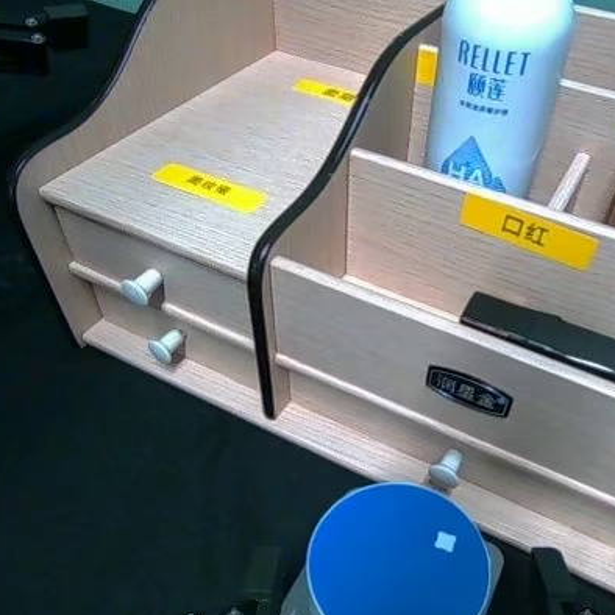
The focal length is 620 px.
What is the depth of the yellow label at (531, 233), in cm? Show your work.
Real span: about 5.0 cm
Endpoints: (463, 207), (594, 257)
Apparent span = sqrt((594 - 463)^2 + (257 - 207)^2) = 140 px
Depth = focal length * real span / apparent span = 620 * 5.0 / 140 = 22.1 cm
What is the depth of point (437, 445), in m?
0.244
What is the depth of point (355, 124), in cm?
23.3
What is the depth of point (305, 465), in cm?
26.3
